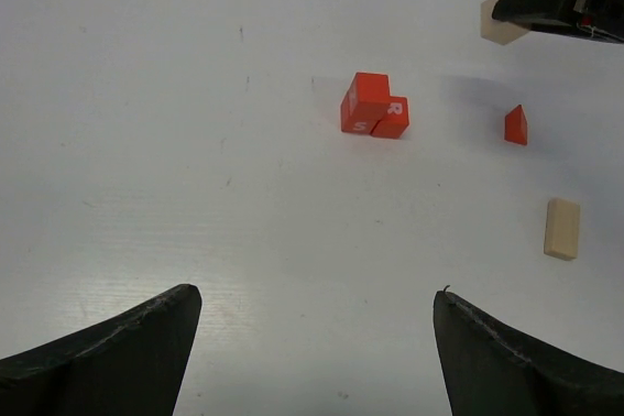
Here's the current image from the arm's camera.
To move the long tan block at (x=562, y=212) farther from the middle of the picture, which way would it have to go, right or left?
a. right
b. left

a. right

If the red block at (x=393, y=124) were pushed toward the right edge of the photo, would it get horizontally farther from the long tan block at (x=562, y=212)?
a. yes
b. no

b. no

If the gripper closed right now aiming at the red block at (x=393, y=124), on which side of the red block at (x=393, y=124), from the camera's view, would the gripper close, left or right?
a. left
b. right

a. left

